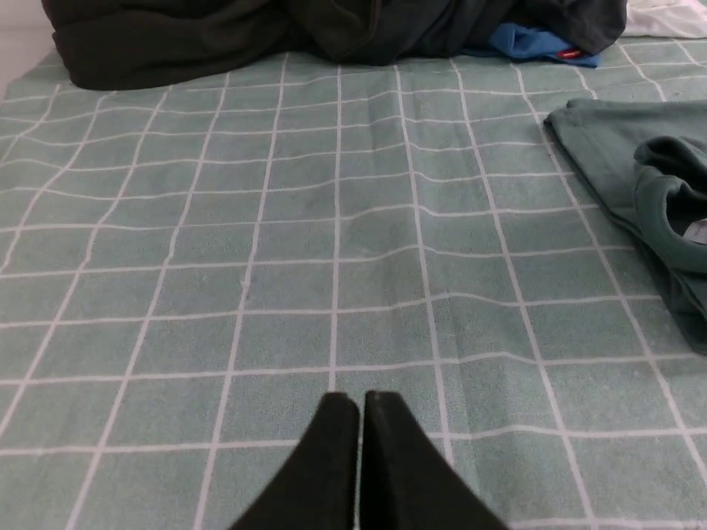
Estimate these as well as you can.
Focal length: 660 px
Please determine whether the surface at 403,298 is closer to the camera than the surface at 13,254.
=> yes
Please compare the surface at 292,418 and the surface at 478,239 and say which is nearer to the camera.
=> the surface at 292,418
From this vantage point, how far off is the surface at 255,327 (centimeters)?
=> 32.9 cm
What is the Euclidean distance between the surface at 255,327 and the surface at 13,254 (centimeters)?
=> 16.7 cm
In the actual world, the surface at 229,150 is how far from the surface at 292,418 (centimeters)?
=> 24.8 cm
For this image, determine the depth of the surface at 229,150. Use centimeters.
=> 47.4 cm
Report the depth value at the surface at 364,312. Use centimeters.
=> 33.3 cm
